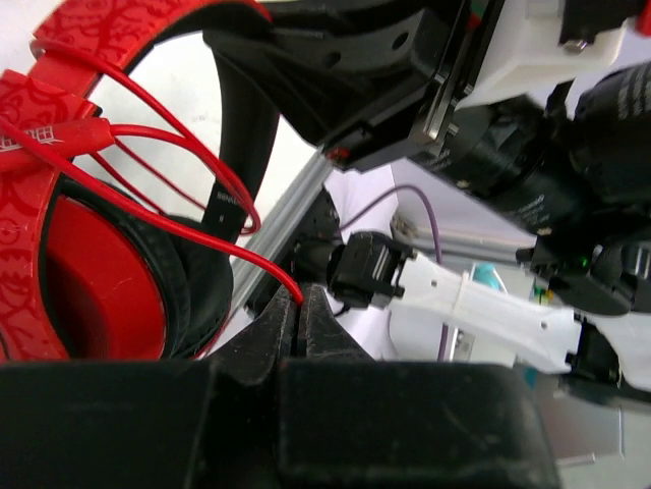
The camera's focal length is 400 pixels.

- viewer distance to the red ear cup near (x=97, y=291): 126 mm
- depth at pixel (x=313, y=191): 547 mm
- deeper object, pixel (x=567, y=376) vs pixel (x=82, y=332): pixel (x=567, y=376)
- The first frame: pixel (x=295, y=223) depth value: 518 mm
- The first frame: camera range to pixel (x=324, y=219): 571 mm
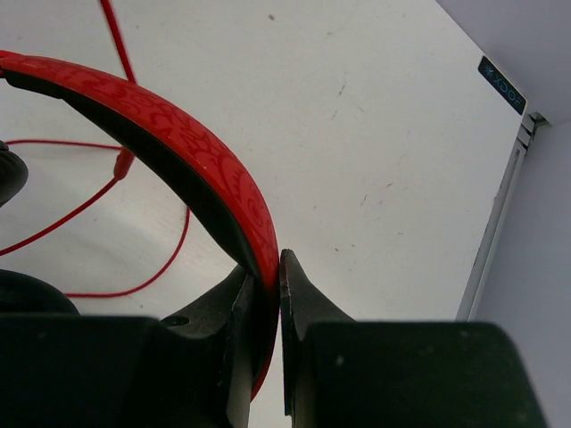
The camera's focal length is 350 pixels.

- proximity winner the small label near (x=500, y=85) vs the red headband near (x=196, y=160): the red headband
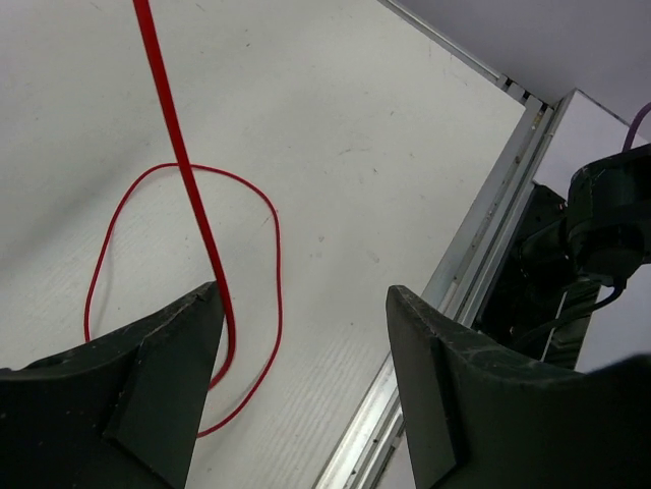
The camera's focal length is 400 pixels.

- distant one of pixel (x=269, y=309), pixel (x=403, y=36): pixel (x=403, y=36)
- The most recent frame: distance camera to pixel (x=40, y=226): 312 mm
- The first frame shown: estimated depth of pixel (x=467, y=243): 765 mm
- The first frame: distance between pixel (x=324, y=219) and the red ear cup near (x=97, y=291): 456 mm
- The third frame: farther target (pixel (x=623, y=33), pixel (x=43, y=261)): pixel (x=623, y=33)
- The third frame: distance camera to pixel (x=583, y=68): 517 mm
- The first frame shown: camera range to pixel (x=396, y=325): 875 mm
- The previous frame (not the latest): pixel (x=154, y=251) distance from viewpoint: 310 mm
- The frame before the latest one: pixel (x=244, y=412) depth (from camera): 105 mm
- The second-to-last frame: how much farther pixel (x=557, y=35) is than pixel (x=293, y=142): 90 mm
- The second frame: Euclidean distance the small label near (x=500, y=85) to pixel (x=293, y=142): 380 mm
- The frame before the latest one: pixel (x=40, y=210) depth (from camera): 280 mm
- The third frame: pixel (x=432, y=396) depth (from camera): 91 mm
